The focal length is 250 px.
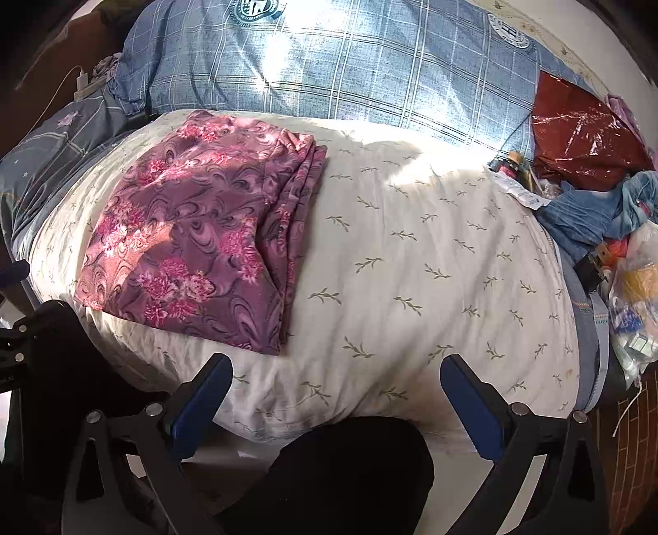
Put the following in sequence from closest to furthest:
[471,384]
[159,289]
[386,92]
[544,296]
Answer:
[471,384]
[159,289]
[544,296]
[386,92]

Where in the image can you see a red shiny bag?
(584, 136)

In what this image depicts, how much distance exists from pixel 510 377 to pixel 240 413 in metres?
0.256

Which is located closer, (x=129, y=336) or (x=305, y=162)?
(x=129, y=336)

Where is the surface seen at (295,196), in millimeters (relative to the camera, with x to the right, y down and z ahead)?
(-35, -79, 228)

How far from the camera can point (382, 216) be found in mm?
264

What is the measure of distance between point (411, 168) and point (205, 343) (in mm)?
347

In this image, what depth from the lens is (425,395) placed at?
201 mm

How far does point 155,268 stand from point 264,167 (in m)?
0.141

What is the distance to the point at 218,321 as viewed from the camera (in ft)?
0.560

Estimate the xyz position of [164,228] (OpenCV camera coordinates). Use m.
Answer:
(-0.142, -0.044, 0.176)

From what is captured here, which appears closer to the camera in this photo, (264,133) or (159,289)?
(159,289)

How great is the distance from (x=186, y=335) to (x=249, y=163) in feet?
0.570

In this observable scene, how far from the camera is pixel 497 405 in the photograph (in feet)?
0.205

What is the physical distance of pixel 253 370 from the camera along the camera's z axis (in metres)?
0.188

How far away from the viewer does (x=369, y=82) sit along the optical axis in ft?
1.215

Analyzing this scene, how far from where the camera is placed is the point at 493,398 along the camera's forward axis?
66 mm

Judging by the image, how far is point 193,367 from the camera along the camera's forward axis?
187 mm
